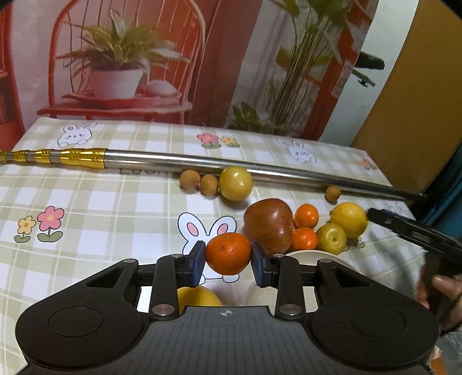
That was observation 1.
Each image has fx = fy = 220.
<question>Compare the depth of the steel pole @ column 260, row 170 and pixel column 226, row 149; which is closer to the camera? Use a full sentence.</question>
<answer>For the steel pole @ column 260, row 170 versus pixel column 226, row 149, closer to the camera is the steel pole @ column 260, row 170.</answer>
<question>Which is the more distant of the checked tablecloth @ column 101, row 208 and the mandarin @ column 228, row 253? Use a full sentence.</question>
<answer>When the checked tablecloth @ column 101, row 208 and the mandarin @ column 228, row 253 are compared by camera distance, the farther is the checked tablecloth.</answer>
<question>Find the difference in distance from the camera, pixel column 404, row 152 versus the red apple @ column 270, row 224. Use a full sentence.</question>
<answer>With the red apple @ column 270, row 224 set to zero depth, pixel column 404, row 152 sits at 268mm.</answer>
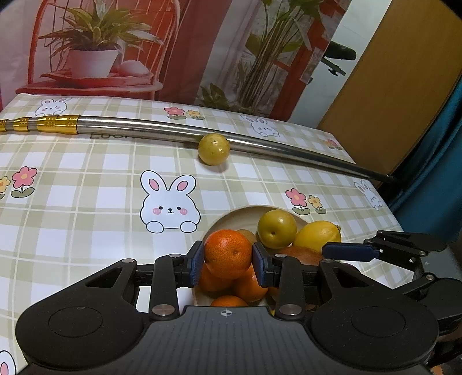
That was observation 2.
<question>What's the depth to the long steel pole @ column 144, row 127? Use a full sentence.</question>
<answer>The range from the camera to the long steel pole @ column 144, row 127 is 299mm.</answer>
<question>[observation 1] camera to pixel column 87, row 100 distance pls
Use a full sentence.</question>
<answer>Measured from the camera, pixel column 87, row 100 is 460mm away.</answer>
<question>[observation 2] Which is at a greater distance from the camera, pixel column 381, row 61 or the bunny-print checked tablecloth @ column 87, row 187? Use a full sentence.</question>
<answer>Of pixel column 381, row 61 and the bunny-print checked tablecloth @ column 87, row 187, the more distant from the viewpoint is pixel column 381, row 61.</answer>
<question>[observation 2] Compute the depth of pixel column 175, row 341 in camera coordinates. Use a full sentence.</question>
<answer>The range from the camera to pixel column 175, row 341 is 45mm.</answer>
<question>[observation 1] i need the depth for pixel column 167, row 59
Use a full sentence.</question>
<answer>Pixel column 167, row 59 appears at a camera distance of 455mm.</answer>
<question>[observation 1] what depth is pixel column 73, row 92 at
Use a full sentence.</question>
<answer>The range from the camera to pixel column 73, row 92 is 428mm.</answer>
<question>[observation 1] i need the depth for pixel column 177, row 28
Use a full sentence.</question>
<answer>The camera sees pixel column 177, row 28 at a depth of 395mm.</answer>
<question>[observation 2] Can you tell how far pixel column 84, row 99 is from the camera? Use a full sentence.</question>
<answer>Pixel column 84, row 99 sits 341mm from the camera.</answer>
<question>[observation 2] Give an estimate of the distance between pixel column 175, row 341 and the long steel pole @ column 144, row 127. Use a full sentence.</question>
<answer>Measured point to point, pixel column 175, row 341 and the long steel pole @ column 144, row 127 are 310mm apart.</answer>
